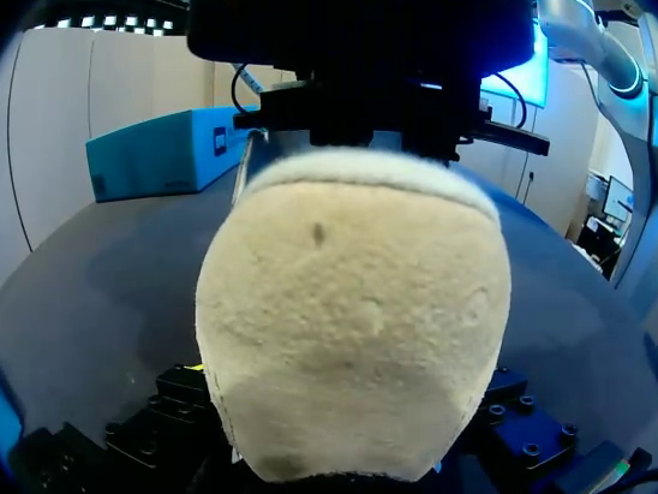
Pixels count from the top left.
Out of the point at (539,316) and the point at (187,375), which one is the farther away?
Answer:
It's the point at (539,316).
Is the point at (309,250) more remote from the camera than the point at (157,195)?
Answer:
no
Given the point at (378,234) and the point at (197,177), return the one farther from the camera.
Answer:
The point at (197,177), it's more distant.
